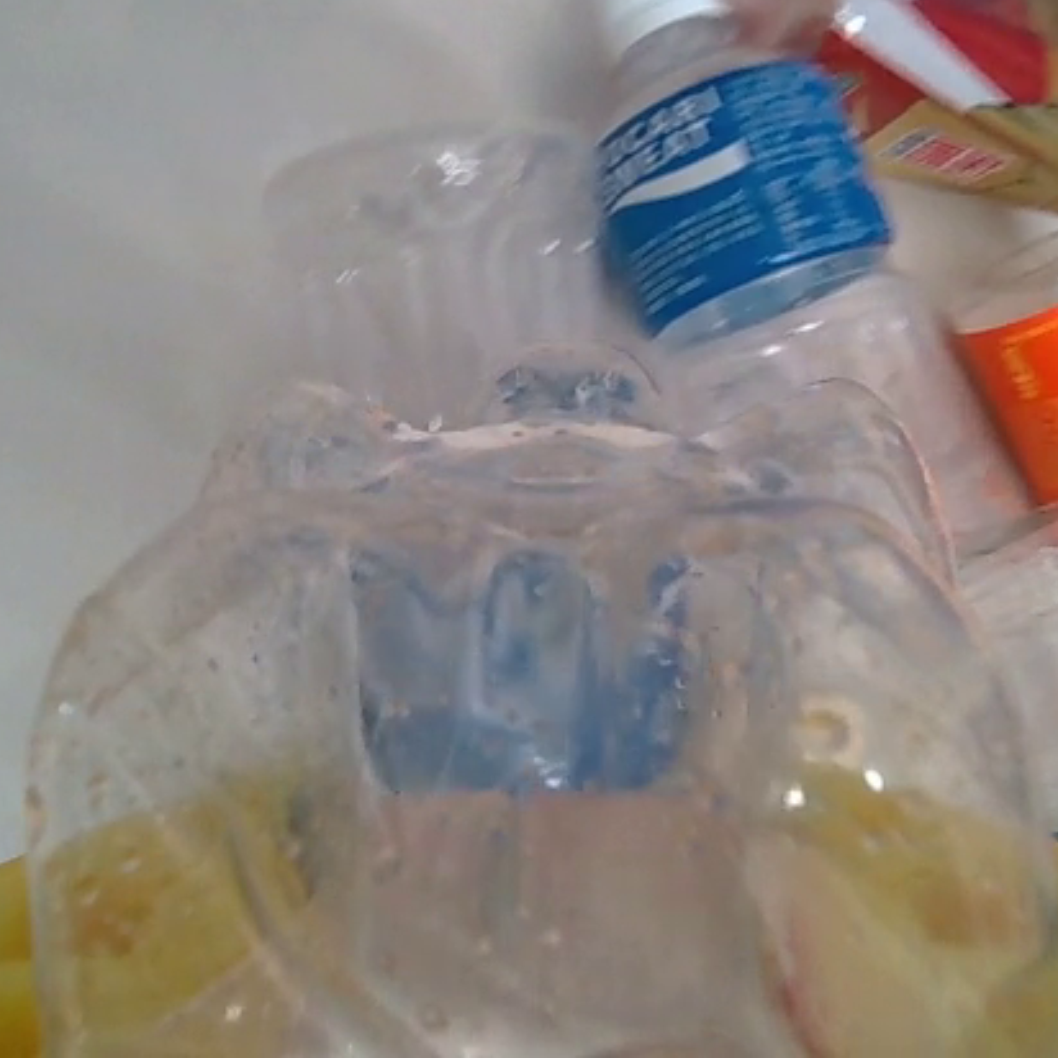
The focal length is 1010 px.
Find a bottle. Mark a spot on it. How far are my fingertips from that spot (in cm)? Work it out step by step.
Where the fingertips would meet: pixel (552, 816), depth ≈ 9.4 cm
Bottle: pixel (748, 224), depth ≈ 21.7 cm
Forward = object depth - fingertip depth = 21.7 - 9.4 = 12.3 cm
Right of the fingertips ≈ 4.4 cm
Down from the fingertips ≈ -8.1 cm
Straight-line distance = √(forward² + right² + down²) = √(12.3² + 4.4² + (-8.1)²) = 15.4 cm
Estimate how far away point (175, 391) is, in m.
0.211
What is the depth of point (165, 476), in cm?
20.6
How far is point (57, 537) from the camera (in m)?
0.195
